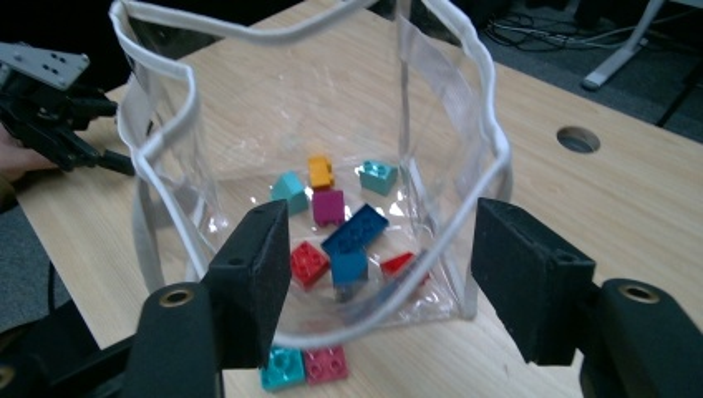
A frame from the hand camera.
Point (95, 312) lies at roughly 32.2 centimetres from the camera.
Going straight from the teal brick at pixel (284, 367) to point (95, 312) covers 18.9 centimetres.
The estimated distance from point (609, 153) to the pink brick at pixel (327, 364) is 39.5 centimetres.
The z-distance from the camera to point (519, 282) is 7.9 centimetres.
